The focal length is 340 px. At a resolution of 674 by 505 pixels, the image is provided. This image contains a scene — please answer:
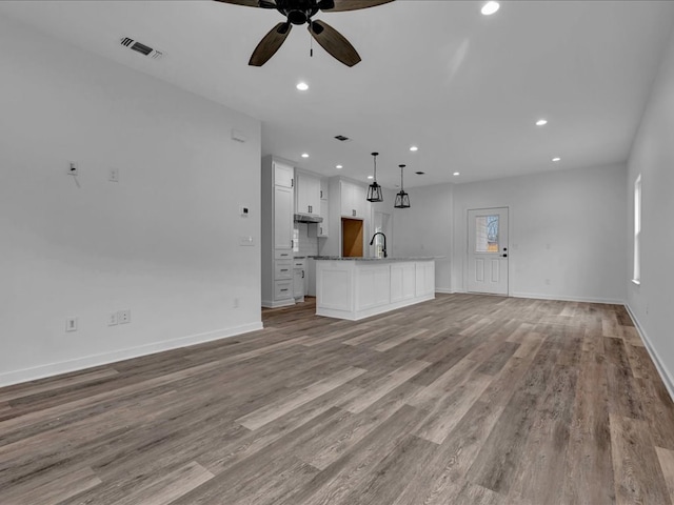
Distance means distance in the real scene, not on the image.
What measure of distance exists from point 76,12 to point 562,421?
14.7ft

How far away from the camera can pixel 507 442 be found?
185 centimetres

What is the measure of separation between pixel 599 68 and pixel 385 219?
646cm

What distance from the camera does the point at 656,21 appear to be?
2.60 metres

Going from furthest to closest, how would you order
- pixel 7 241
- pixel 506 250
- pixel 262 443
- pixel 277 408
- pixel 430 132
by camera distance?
pixel 506 250 > pixel 430 132 > pixel 7 241 > pixel 277 408 > pixel 262 443

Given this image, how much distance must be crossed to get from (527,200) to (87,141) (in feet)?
26.2

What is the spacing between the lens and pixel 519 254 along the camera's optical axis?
25.3 feet

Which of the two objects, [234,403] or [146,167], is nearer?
[234,403]

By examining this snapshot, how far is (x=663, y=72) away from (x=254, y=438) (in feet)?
14.6

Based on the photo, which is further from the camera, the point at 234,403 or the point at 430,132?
the point at 430,132

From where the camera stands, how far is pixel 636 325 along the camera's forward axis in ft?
15.3

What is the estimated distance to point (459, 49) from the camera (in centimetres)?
296

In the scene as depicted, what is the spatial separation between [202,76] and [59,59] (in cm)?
117

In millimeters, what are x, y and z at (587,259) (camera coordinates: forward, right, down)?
(6938, 5152, 141)

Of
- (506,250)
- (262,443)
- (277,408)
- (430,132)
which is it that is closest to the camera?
(262,443)

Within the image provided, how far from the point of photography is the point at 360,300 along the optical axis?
5207 mm

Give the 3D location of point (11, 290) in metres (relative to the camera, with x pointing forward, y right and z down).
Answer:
(2.65, -2.56, 0.30)

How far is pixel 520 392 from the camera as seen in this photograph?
8.21 ft

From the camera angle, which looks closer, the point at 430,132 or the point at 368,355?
the point at 368,355

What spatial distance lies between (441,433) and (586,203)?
7063 millimetres

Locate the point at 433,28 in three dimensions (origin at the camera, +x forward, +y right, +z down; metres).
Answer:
(2.70, 0.77, -1.79)

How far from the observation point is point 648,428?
1999 mm

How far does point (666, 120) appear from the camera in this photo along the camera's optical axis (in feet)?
9.61
